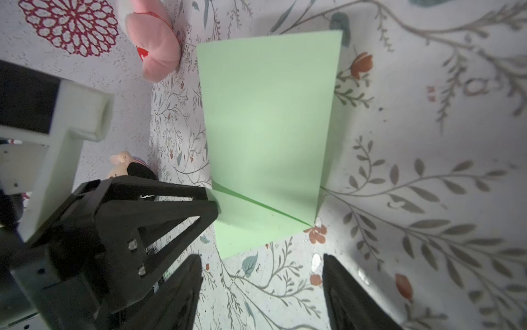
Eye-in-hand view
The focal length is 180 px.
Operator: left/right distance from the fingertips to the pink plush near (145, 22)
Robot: left 16.3 cm
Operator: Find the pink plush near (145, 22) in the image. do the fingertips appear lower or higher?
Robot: lower
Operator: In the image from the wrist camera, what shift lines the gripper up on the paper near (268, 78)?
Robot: right 0.5 cm; up 7.9 cm
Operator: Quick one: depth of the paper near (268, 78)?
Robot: 11.2 cm
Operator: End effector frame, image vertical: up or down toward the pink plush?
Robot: up
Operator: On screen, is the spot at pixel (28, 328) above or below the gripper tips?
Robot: below
